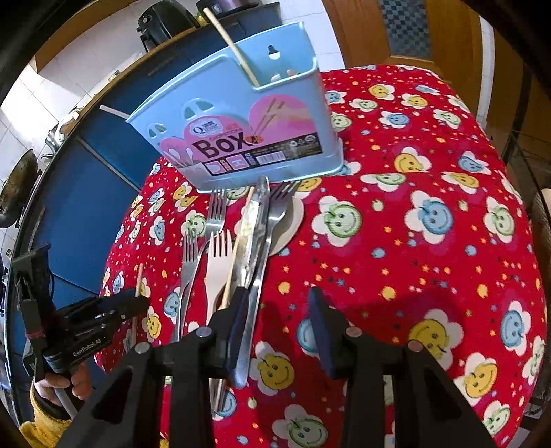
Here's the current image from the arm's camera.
Input: Of the surface at (147, 227) and the surface at (322, 68), which lies nearer to the camera?
Output: the surface at (147, 227)
Input: What's the straight distance from the surface at (175, 254) over to the surface at (290, 305) (centimeters)?
Output: 14.8 cm
Input: Depth estimate for the surface at (175, 254), please. Measure in centimeters.
Output: 22.1 cm
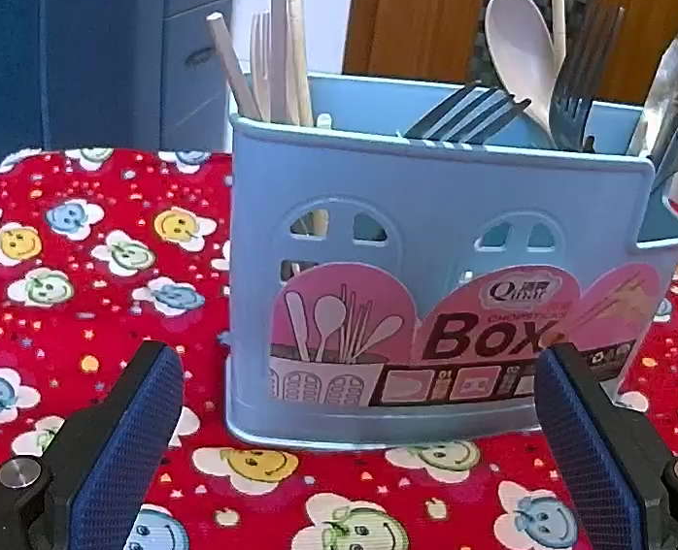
Input: Of the surface at (668, 513) and the surface at (573, 280), which lies nearer to the camera?
Output: the surface at (668, 513)
Input: What's the straight distance from the surface at (416, 218) over to the surface at (220, 169) (centimeters)?
Output: 26.9 cm
Input: Depth estimate for the surface at (515, 538), please. Measure in centimeters.
Output: 20.6 cm
